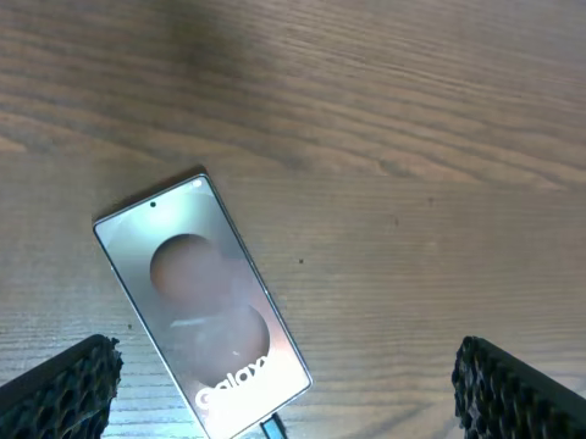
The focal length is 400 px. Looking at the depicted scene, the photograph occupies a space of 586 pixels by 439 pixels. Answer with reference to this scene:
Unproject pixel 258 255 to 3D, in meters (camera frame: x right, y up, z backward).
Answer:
(-0.024, -0.025, -0.279)

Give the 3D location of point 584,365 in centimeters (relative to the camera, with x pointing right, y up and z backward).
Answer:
(27.9, -14.0, -37.7)

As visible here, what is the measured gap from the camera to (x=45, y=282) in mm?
235

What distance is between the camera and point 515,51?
37.7 cm

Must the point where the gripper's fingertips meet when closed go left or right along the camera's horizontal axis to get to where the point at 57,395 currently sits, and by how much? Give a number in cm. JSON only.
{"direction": "left", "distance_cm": 4.2}

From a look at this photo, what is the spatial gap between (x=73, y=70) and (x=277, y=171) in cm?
14.7

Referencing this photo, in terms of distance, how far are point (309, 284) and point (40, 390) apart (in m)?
0.230

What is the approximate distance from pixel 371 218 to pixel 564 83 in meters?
0.266

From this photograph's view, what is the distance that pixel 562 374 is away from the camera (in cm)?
36.7

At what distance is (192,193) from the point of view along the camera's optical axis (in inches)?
10.49

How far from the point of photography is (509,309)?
0.351 metres

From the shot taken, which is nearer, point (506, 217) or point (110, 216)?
point (110, 216)

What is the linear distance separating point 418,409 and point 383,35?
0.304 meters

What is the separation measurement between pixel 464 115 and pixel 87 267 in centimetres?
32.3

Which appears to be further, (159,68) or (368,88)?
(368,88)

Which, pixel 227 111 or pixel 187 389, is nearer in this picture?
pixel 187 389

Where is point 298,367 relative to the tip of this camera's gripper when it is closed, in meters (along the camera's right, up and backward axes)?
(0.005, -0.072, -0.186)

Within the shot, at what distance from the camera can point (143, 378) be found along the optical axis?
24.9cm

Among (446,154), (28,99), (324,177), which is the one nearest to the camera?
(28,99)

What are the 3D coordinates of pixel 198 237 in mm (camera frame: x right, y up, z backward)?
(-64, -12, -266)

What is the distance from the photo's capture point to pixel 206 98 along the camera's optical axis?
0.903ft

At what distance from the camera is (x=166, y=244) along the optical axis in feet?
0.849

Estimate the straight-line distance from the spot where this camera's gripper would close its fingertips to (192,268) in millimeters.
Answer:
181

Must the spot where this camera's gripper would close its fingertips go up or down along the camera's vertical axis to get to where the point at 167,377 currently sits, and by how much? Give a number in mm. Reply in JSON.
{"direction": "down", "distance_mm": 68}

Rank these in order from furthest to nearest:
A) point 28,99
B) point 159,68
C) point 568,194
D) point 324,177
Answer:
1. point 568,194
2. point 324,177
3. point 159,68
4. point 28,99

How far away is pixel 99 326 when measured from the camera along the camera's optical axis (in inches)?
9.56

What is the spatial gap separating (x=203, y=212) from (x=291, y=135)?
0.086m
